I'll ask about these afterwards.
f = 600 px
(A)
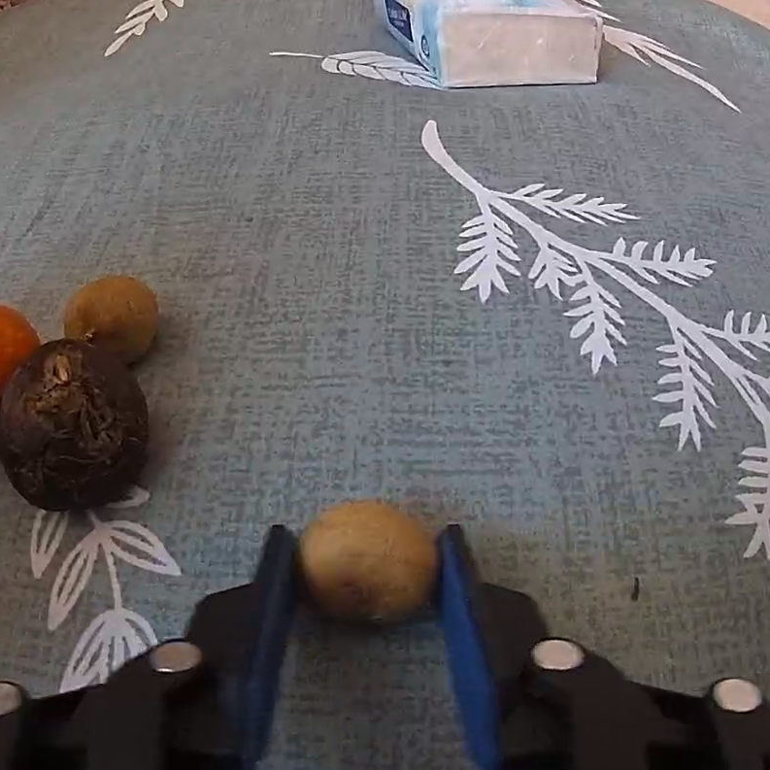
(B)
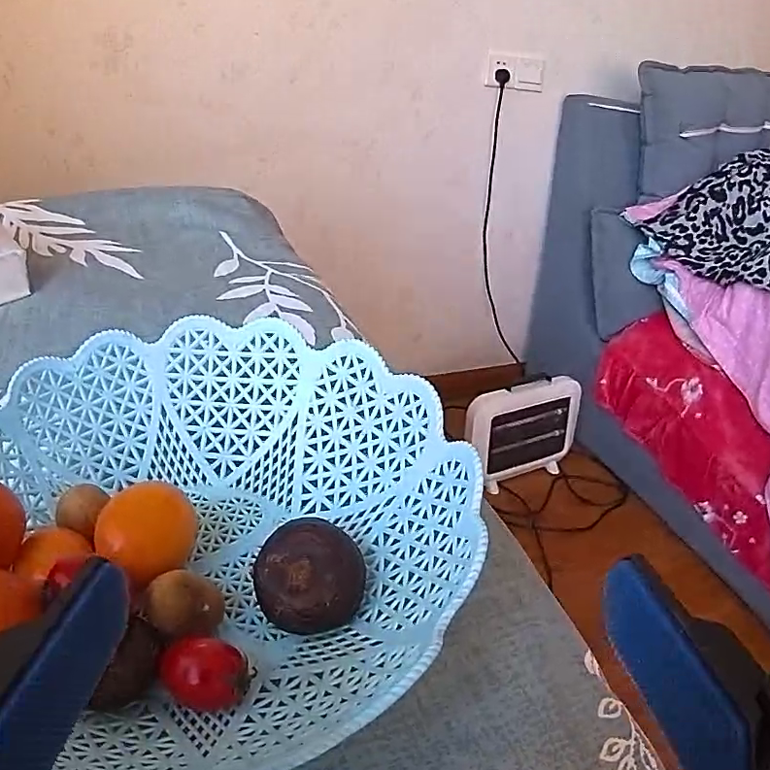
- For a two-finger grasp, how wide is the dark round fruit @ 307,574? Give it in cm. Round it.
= 4
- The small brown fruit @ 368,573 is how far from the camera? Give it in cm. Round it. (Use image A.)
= 11
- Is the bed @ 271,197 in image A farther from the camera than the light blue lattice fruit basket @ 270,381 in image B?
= No.
